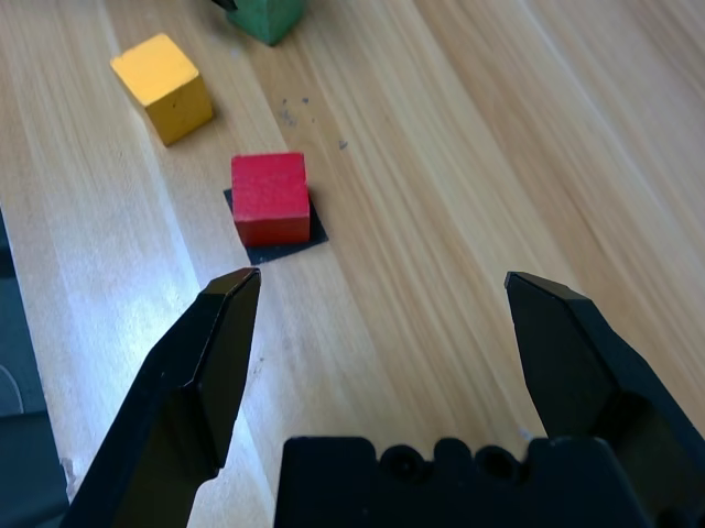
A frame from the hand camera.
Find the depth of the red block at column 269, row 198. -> Somewhere near 229 millimetres.
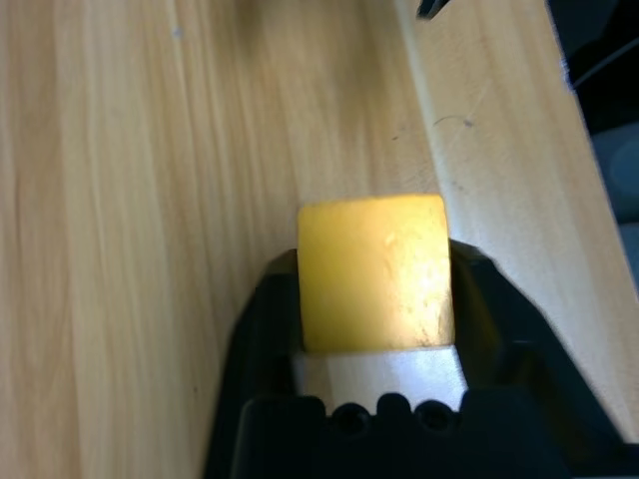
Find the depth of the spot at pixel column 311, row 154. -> Somewhere near 234 millimetres.
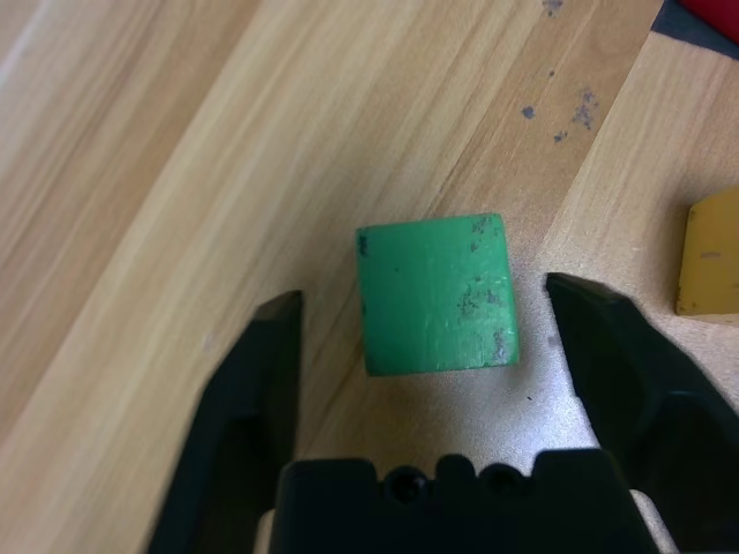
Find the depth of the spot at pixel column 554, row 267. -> Somewhere near 153 millimetres.
